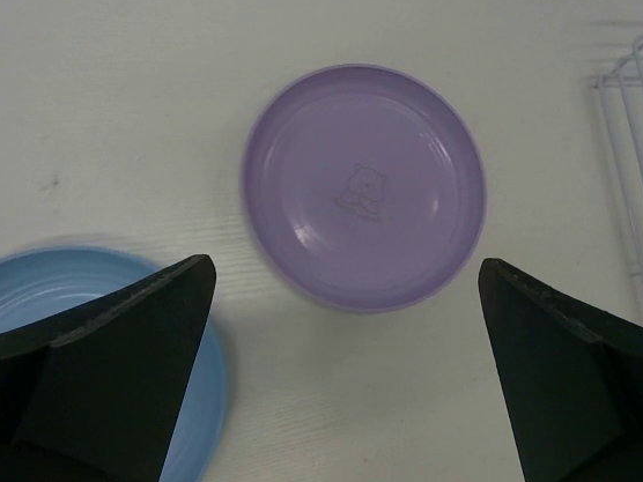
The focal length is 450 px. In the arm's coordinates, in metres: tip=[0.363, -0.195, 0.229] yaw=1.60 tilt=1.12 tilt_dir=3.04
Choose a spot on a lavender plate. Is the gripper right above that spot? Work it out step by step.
Lavender plate: at (362, 190)
Going straight down, the gripper lands at: (281, 293)
Error right in the picture ~ 0.062 m
Error up in the picture ~ 0.085 m
Picture right, in the arm's axes = (cos(yaw), sin(yaw)) = (cos(1.60), sin(1.60)) = (-0.029, 1.000)
Picture up, in the arm's axes = (-sin(yaw), cos(yaw)) = (-1.000, -0.029)
Move = error right * picture right + error up * picture up = 0.062 * (-0.029, 1.000) + 0.085 * (-1.000, -0.029) = (-0.087, 0.060) m
Target = tip + move = (0.363, -0.195) + (-0.087, 0.060) = (0.276, -0.135) m
Length of the move = sqrt((-0.087)**2 + 0.060**2) = 0.106 m
Lined up (within 0.02 m)? 0.106 >= 0.02, so no
